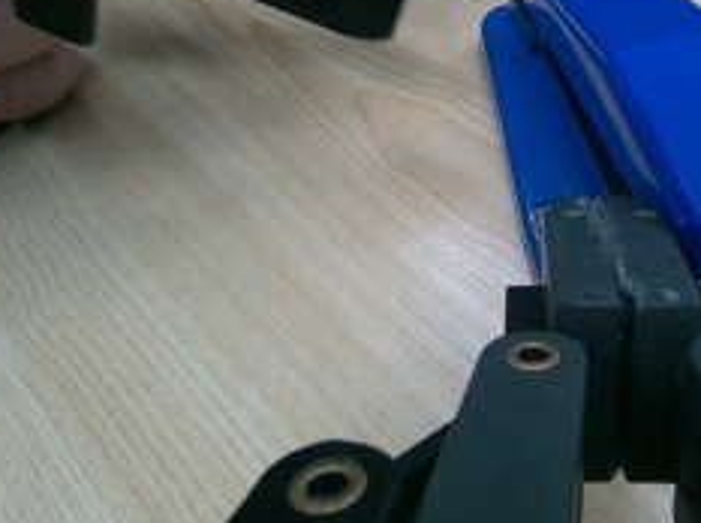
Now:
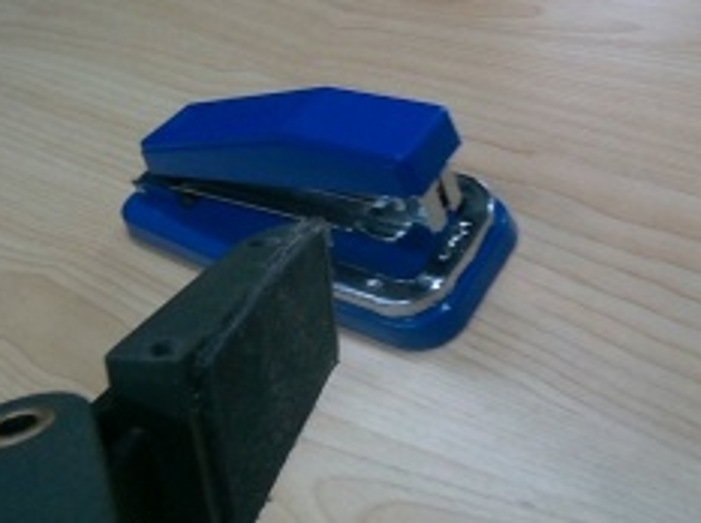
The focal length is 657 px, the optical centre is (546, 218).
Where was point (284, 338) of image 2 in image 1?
on the gripper
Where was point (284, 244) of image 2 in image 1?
on the gripper
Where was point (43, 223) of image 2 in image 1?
[417, 47]
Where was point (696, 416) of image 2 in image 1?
out of view
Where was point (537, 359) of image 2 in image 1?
out of view
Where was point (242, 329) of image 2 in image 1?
on the gripper
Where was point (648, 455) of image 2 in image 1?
out of view
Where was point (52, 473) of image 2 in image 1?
on the gripper
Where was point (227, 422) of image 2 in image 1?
on the gripper
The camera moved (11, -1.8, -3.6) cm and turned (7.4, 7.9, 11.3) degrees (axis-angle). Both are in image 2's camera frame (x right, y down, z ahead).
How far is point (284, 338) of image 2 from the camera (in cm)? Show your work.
Same point in image 1: it moves with the camera, so can't triangulate
Depth ≈ 8.0 cm
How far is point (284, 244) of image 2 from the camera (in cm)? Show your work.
Same point in image 1: it moves with the camera, so can't triangulate
Depth ≈ 8.6 cm
